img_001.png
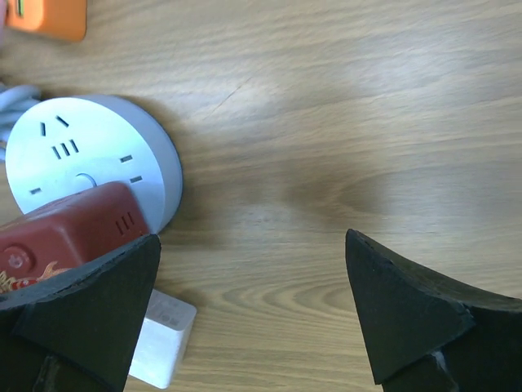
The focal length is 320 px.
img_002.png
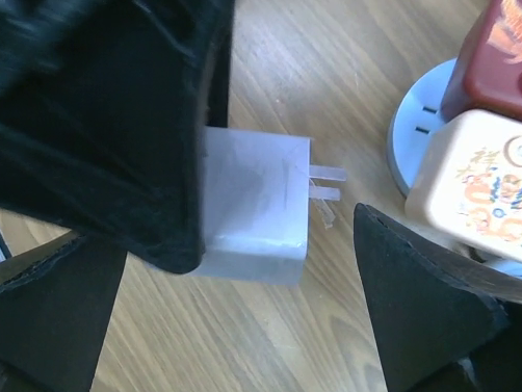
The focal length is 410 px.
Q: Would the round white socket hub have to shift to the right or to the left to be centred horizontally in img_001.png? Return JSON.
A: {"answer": "right"}
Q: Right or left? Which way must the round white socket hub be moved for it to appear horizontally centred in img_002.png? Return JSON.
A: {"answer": "left"}
